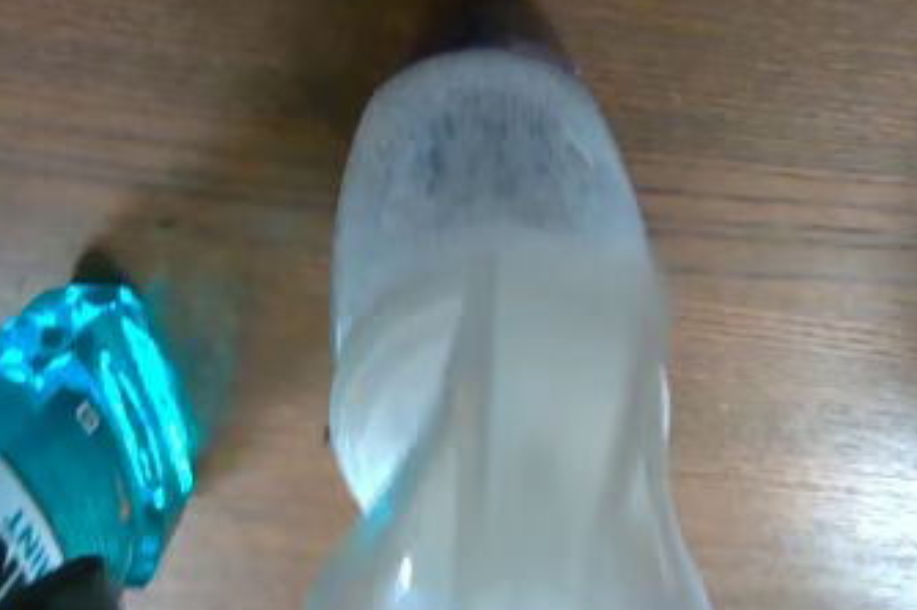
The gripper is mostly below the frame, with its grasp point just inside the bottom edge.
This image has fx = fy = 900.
- Whether the bottle at (39, 476) is to the gripper's right. (yes/no)
- No
- Given the gripper's current pointing direction, how far ahead of the fingertips is the bottle at (39, 476)? Answer in a sentence.
- The approach-axis offset between the TCP and the bottle at (39, 476) is 2.7 in.
